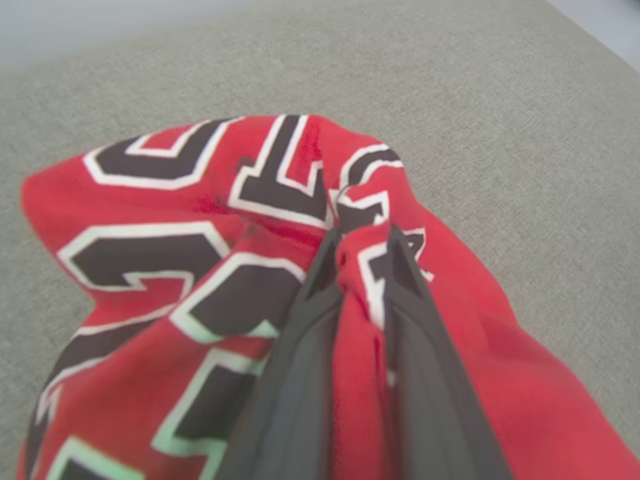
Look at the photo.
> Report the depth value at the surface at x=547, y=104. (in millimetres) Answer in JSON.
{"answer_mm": 310}
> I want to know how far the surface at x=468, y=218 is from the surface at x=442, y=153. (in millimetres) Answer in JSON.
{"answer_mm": 50}
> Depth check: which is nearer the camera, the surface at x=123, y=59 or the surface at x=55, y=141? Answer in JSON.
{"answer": "surface at x=55, y=141"}
